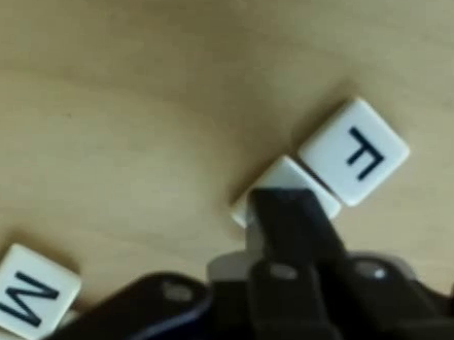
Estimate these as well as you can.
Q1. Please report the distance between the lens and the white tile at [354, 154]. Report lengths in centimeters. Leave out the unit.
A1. 16.6

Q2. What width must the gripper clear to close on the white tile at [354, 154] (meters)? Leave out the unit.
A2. 0.018

